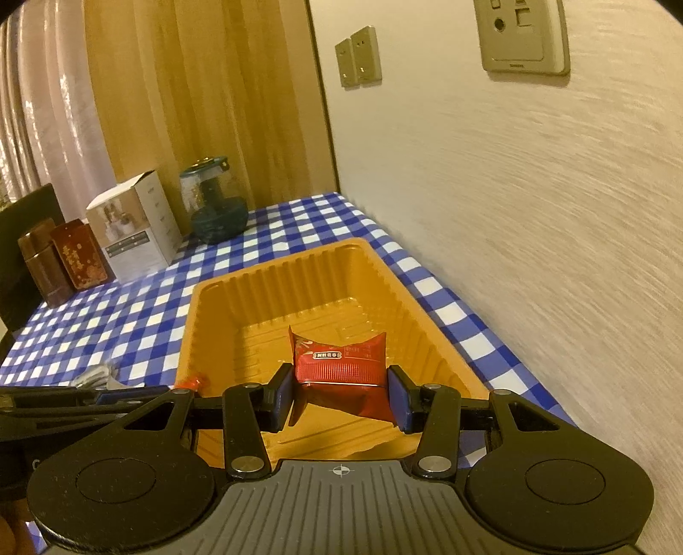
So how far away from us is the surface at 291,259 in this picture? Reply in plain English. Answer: Its depth is about 37.5 cm.
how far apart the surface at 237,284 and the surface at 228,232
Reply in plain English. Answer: About 29.0 cm.
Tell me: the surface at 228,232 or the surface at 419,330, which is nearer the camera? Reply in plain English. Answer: It looks like the surface at 419,330 is nearer.
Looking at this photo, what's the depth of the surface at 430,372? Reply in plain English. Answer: 23.4 cm from the camera.
